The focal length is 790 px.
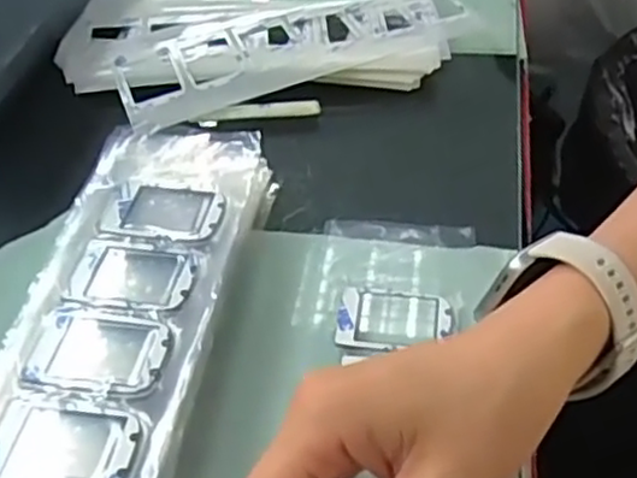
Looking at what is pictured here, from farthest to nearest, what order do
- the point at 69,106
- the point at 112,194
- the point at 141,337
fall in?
the point at 69,106, the point at 112,194, the point at 141,337

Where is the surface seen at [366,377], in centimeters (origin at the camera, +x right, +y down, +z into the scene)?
(1.5, 4.3, 24.6)

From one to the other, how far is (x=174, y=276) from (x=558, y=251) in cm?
15.5

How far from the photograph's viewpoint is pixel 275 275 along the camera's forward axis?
15.17 inches

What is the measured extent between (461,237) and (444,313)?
0.059 meters

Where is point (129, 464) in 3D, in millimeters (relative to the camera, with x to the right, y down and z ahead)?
(-65, 77, 271)

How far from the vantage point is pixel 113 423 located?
28.2cm

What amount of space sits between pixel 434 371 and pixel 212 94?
0.283m

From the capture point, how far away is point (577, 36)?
3.606ft

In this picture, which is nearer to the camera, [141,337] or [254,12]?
[141,337]

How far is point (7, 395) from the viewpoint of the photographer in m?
0.293

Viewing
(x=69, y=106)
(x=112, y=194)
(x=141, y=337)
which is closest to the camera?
(x=141, y=337)

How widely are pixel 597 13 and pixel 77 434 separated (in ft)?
3.313

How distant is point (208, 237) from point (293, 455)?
0.137 metres

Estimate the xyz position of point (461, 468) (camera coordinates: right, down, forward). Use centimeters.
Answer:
(4.3, 6.9, 23.4)

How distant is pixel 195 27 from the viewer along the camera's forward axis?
0.521 meters

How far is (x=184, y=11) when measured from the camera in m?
0.544

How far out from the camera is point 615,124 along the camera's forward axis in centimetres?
78.9

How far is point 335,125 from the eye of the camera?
1.575ft

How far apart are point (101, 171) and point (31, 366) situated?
0.402 feet

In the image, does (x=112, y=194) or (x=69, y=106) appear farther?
(x=69, y=106)

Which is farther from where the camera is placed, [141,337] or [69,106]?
[69,106]

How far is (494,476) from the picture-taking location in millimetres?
238
